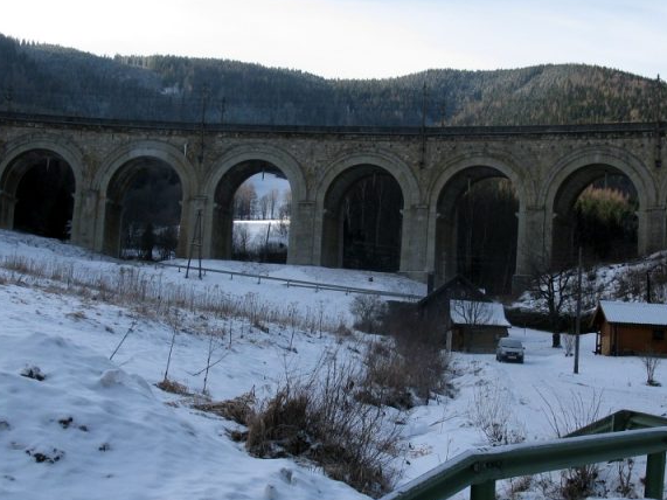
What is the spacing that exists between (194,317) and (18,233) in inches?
1201

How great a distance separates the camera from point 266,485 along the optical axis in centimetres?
518

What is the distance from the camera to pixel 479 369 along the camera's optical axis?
2233cm

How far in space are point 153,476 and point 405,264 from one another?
3592cm

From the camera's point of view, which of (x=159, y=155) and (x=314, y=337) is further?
(x=159, y=155)

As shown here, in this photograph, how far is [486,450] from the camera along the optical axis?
465 cm

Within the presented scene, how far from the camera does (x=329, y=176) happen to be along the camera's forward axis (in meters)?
41.5

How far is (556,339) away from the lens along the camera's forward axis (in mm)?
33446

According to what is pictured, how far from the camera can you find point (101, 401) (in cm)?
604

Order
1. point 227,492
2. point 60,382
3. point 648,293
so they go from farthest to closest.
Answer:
1. point 648,293
2. point 60,382
3. point 227,492

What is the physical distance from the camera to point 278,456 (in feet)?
21.3

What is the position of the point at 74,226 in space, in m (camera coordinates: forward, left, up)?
(44.37, 13.64, 1.27)

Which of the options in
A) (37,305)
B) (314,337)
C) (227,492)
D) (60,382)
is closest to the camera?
(227,492)

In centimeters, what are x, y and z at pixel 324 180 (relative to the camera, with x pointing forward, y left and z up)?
(4157, 46, 350)

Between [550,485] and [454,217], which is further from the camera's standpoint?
[454,217]

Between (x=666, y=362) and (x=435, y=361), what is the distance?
10.2 m

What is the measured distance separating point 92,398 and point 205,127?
38.2m

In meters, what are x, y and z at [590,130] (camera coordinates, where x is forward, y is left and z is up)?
(37.78, -11.98, 5.58)

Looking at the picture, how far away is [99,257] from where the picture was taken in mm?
41367

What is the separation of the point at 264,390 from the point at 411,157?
1254 inches

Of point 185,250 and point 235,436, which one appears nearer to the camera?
point 235,436

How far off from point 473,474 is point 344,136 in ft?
124

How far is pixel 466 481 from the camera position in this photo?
4.53 metres
